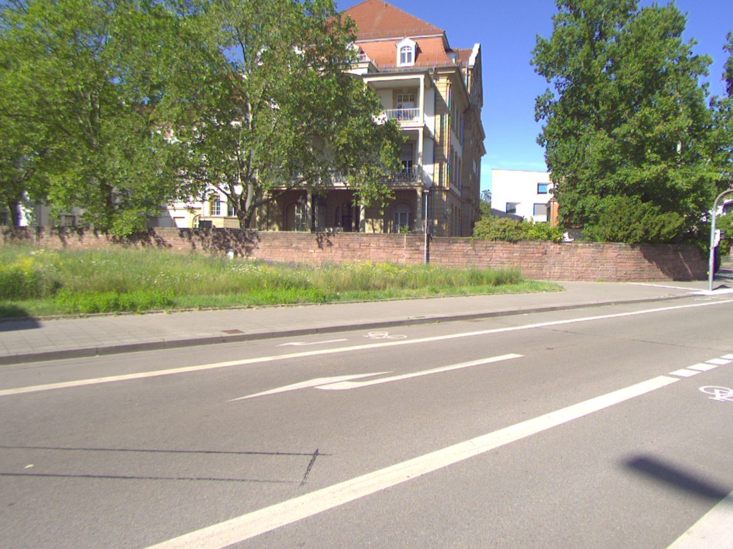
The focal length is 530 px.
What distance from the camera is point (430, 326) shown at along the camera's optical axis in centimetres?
1170

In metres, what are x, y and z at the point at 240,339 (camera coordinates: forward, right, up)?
(9.55, -2.24, -1.12)

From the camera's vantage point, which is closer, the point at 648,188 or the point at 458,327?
the point at 458,327

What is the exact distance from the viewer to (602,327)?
11.7 metres

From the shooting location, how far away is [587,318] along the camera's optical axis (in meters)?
13.6

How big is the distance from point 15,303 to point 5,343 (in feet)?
9.34

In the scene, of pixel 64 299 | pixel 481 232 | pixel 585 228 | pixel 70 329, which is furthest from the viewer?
pixel 585 228

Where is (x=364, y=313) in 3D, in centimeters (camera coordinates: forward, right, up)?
(1250, -3, -89)

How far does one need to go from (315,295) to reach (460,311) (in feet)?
12.6

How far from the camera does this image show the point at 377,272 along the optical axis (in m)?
18.2

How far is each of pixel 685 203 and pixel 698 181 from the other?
139 cm

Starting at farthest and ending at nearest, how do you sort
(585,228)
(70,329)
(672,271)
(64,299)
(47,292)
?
(585,228), (672,271), (47,292), (64,299), (70,329)

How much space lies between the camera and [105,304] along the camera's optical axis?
10989 millimetres

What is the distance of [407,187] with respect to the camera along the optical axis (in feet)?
139

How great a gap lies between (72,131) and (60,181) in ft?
17.6

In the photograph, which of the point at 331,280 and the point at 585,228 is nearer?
the point at 331,280

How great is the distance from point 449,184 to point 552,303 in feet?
88.6

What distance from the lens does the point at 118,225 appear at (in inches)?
1314

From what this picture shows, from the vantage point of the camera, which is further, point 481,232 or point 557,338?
point 481,232

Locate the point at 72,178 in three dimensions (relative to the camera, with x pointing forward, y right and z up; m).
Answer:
(33.65, -18.53, 5.84)

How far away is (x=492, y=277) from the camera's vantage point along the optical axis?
21576mm

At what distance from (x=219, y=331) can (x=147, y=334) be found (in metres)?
1.21

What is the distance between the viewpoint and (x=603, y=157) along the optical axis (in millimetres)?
33196
